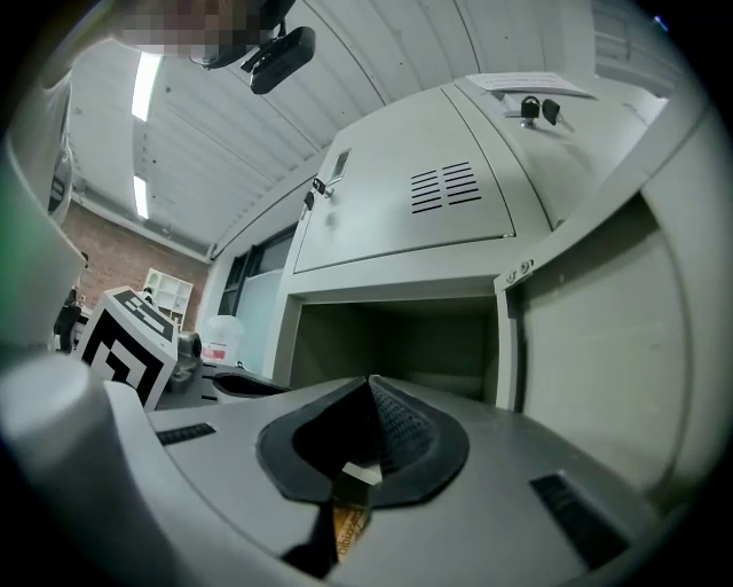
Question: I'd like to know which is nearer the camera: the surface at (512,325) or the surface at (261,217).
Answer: surface at (512,325)

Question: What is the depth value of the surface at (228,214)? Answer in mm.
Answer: 2133

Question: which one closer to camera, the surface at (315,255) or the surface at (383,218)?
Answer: surface at (383,218)

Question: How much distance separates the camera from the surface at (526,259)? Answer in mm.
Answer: 74

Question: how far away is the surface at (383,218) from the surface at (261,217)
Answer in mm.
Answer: 2328

